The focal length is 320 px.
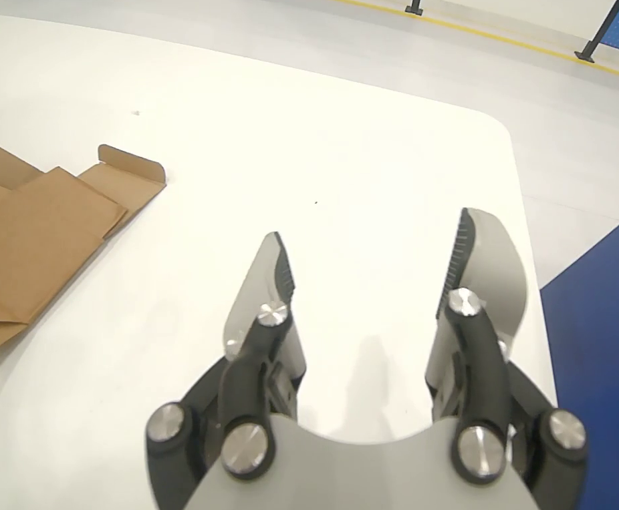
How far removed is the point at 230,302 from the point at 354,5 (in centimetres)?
310.0

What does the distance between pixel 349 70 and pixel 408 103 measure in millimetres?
1719

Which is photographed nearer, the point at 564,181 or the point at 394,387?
the point at 394,387

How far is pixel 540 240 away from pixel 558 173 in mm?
525

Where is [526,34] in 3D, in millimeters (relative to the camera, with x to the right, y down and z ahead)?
(1809, -1851, 2255)

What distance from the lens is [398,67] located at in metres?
1.935

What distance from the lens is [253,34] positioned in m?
2.077

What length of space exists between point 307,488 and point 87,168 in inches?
15.51

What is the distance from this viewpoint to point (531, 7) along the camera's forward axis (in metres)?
2.095

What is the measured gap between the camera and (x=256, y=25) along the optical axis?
2167mm

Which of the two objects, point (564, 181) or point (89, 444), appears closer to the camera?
point (89, 444)

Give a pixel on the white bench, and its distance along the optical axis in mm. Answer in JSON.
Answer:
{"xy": [322, 149], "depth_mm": 379}

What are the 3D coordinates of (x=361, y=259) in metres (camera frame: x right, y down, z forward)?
(0.053, 0.003, 0.298)

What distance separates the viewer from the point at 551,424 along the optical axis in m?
0.066

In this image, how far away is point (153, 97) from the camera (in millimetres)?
424

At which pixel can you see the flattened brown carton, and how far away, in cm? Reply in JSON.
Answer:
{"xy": [21, 250], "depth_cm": 27.6}

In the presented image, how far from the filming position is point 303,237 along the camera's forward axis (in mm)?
310

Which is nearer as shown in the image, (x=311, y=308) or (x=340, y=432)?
(x=340, y=432)

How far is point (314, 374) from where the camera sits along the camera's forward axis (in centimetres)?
24.3
